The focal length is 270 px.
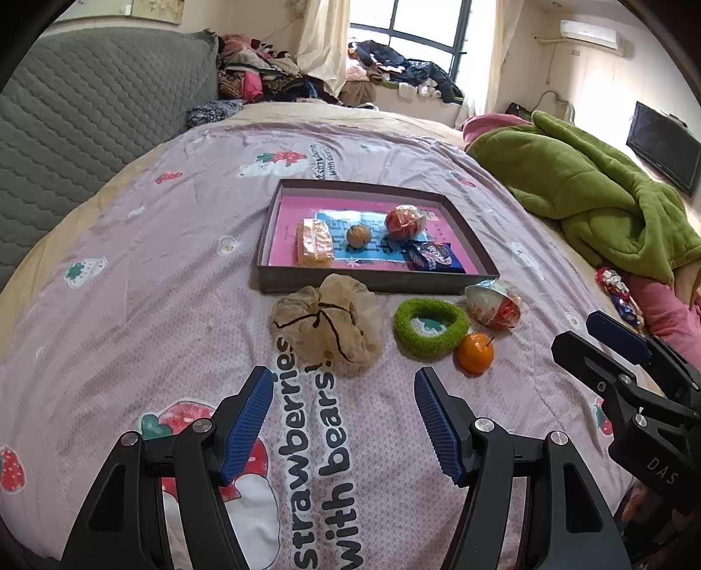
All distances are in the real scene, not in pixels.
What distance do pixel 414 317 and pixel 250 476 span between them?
213 mm

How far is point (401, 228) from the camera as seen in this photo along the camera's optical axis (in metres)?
0.337

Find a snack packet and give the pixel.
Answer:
(434, 258)

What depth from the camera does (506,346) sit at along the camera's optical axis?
0.263 metres

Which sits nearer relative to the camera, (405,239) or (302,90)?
(405,239)

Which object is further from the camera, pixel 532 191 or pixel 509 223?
pixel 532 191

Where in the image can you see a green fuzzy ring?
(432,329)

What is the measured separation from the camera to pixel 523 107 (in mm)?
2037

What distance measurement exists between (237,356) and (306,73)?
7.613 feet

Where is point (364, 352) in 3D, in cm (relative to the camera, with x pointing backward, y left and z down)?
(-22.1, -1.5, 4.3)

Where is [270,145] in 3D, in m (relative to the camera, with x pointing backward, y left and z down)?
(-0.599, 0.196, -0.402)

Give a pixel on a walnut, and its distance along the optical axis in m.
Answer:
(358, 236), 0.333 m

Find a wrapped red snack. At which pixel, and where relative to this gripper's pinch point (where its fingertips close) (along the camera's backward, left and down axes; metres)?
(495, 305), offset (-0.128, -0.160, -0.030)

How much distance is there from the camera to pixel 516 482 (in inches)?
6.24

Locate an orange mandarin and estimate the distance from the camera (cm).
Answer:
(476, 353), 22.8 cm

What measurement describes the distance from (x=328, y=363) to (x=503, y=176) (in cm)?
80.3

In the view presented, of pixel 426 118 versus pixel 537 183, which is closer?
pixel 537 183

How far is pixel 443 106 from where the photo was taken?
2207 millimetres

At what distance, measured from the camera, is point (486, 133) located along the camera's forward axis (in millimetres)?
681

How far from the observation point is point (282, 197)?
423 mm

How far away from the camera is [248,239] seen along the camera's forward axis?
33.4cm

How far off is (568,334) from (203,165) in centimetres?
66.4

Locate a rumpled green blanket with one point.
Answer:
(605, 193)
